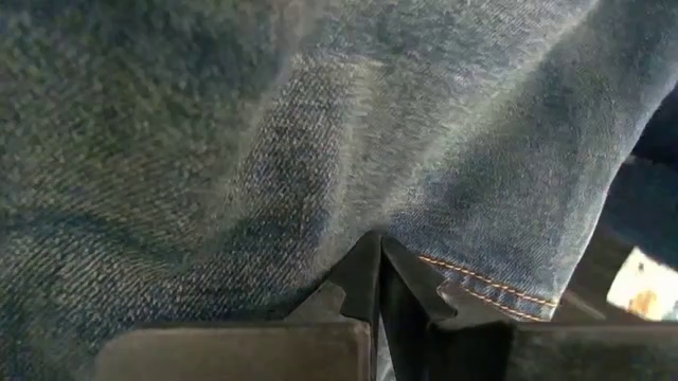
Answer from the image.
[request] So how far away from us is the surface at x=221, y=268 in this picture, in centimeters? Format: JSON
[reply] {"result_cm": 8.2}
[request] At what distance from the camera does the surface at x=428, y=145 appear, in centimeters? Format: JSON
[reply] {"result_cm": 10.4}
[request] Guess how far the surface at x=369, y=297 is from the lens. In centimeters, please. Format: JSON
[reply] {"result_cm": 6.7}
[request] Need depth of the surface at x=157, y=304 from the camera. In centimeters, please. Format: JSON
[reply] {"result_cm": 7.6}
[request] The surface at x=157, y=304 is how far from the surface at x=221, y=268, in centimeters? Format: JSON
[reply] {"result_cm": 1.5}
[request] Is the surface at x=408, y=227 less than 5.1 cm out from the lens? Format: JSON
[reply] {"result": false}
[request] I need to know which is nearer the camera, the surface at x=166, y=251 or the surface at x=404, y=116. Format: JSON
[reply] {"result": "surface at x=166, y=251"}
